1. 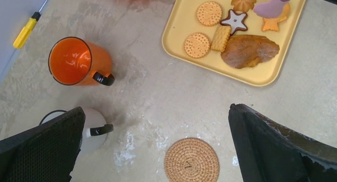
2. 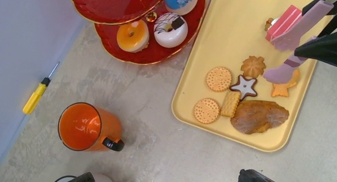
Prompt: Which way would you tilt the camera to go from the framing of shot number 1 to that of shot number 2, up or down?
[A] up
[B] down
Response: [A] up

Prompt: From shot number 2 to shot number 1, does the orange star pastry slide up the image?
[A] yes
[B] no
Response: [A] yes

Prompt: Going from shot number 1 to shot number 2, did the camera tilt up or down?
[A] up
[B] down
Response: [A] up

